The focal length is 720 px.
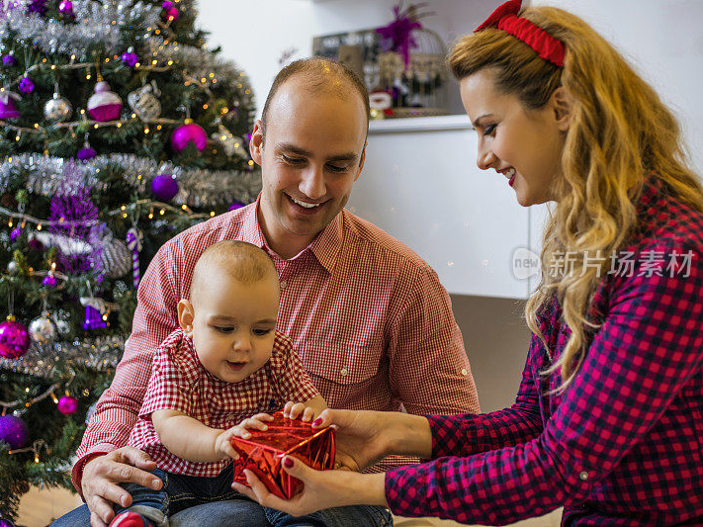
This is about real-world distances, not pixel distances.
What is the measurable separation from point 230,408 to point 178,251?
0.46 meters

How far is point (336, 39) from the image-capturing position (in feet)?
9.94

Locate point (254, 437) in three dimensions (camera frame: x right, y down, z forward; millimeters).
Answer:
(-144, 259, 1073)

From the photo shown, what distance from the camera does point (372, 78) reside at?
2879mm

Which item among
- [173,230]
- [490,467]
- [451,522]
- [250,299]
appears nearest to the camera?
[490,467]

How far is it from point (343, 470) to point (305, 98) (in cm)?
71

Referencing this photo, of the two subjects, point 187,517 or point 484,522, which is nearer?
point 484,522

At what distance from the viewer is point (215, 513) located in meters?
1.23

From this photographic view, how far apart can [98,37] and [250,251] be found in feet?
4.18

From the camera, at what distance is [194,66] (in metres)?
2.30

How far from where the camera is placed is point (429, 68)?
2804 mm

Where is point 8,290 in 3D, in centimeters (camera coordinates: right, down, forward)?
(-102, 8, 214)

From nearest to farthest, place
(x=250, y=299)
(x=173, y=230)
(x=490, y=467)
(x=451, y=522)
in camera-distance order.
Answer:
(x=490, y=467)
(x=250, y=299)
(x=451, y=522)
(x=173, y=230)

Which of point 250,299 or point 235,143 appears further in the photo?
point 235,143

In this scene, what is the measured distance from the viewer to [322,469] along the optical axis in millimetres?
1116

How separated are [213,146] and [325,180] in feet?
3.15

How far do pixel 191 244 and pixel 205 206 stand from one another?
2.28ft

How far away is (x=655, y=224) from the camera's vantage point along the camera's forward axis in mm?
1002

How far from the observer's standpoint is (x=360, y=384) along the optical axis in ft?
5.05

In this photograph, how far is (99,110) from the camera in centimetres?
215

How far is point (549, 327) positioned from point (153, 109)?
4.72 ft

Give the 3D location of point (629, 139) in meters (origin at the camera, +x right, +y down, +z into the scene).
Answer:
(0.40, -0.18, 1.05)
